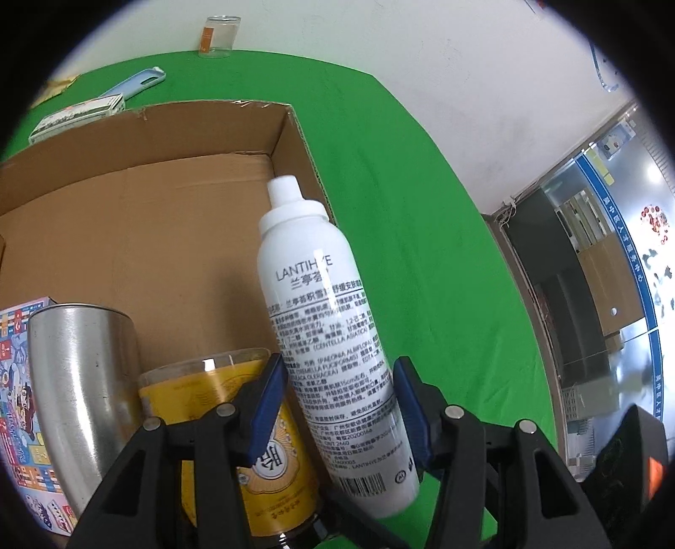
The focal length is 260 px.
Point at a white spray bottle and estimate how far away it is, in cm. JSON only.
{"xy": [320, 320], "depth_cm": 9.8}
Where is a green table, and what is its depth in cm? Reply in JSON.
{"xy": [401, 210], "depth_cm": 33.0}
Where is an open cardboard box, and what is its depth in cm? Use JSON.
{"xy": [177, 220], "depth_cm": 19.4}
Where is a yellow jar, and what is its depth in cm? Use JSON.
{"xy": [287, 485], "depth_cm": 9.2}
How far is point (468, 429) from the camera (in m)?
0.063
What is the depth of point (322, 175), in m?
0.296
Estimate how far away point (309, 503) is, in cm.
9.5
